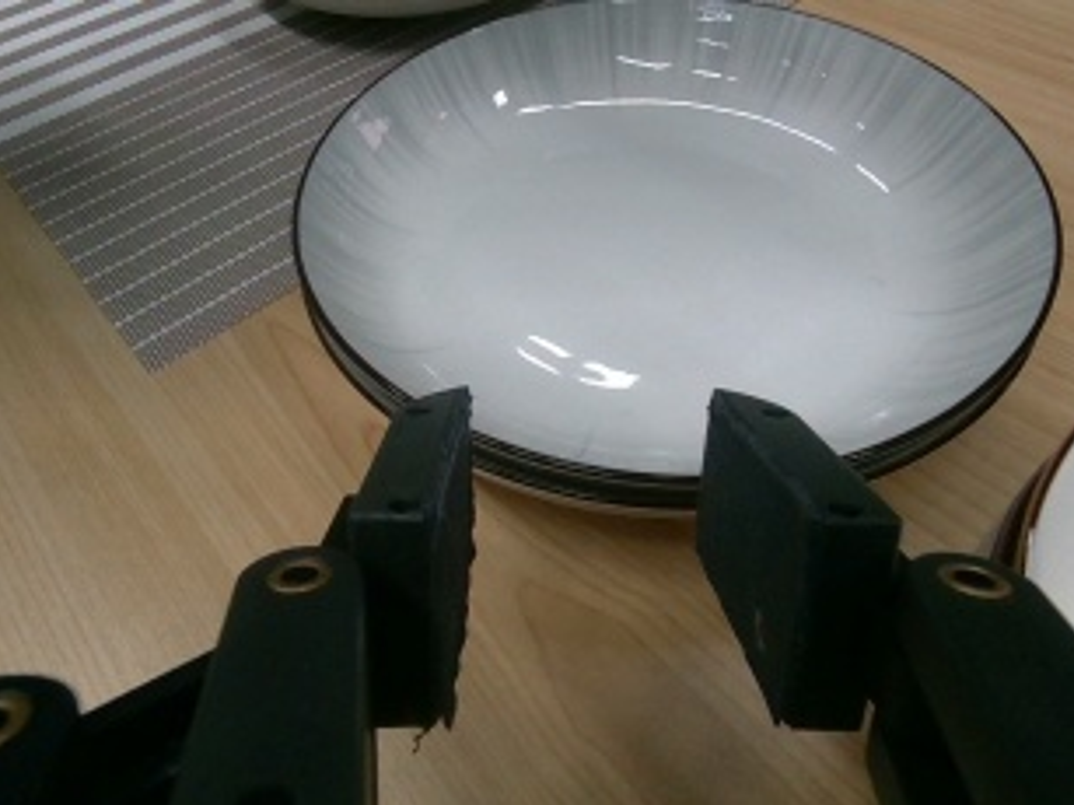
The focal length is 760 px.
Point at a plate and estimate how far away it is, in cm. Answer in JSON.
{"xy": [655, 201], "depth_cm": 22.2}
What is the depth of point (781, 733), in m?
0.144
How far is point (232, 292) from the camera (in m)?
0.228
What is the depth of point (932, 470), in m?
0.177
